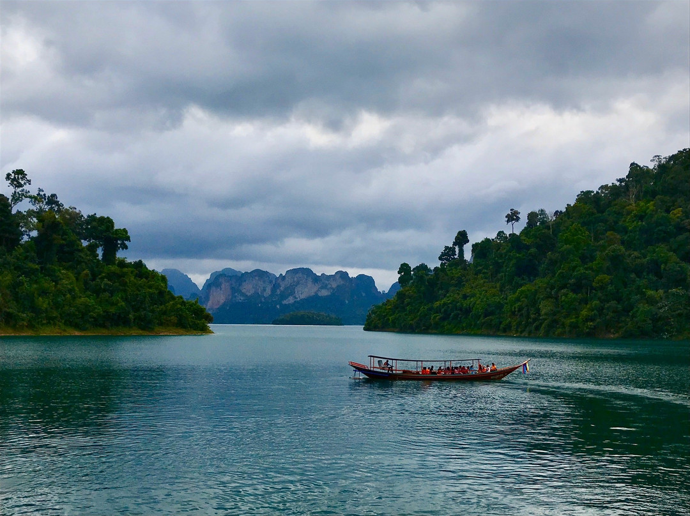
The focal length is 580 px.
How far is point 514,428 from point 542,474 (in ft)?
46.8

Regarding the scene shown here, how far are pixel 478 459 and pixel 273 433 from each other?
15.9m

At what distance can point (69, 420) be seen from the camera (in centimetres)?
4775

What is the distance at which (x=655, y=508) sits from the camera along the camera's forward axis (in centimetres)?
2878

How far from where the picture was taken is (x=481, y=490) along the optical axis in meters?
31.4

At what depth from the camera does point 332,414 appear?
53969mm

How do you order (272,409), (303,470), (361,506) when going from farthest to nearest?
(272,409)
(303,470)
(361,506)

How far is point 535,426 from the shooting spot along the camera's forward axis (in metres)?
48.7

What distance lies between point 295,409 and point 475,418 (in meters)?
17.1

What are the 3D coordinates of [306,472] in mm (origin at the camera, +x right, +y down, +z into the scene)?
(-2287, 12720, 34156)

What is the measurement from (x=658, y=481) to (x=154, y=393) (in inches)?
1990

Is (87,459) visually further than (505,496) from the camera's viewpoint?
Yes

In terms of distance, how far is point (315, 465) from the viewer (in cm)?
3572

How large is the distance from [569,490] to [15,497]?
94.5ft

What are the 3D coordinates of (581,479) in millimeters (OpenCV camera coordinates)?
(13635, 12823, 33344)

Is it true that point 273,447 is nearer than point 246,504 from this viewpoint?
No

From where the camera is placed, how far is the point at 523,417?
5319 cm

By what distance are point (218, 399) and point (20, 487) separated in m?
31.8

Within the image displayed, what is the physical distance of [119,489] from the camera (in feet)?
99.9

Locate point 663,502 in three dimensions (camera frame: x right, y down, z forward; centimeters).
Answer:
(1640, 1259, 2973)

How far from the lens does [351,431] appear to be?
46125 millimetres

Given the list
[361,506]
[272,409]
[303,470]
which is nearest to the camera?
[361,506]
